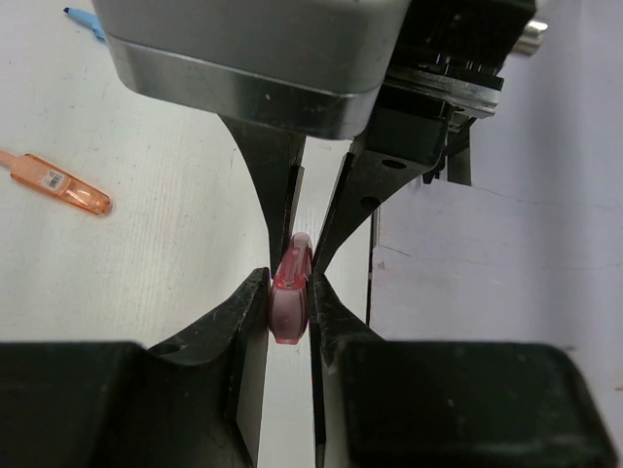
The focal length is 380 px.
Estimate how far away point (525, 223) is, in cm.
47.7
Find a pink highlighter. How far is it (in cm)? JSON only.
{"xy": [288, 292], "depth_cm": 13.2}
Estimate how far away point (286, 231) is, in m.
0.170
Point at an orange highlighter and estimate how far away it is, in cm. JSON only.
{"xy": [31, 171], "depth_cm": 33.5}
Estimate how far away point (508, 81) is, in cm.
51.4
